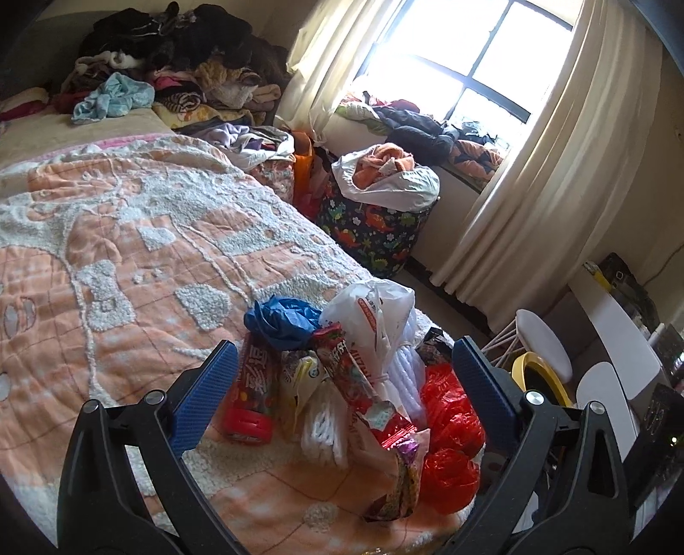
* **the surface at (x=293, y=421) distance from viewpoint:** 7 in
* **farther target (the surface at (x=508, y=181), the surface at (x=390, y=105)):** The surface at (x=390, y=105)
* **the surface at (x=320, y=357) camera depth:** 7 in
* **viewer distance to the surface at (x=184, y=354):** 7 in
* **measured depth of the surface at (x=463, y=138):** 51 in
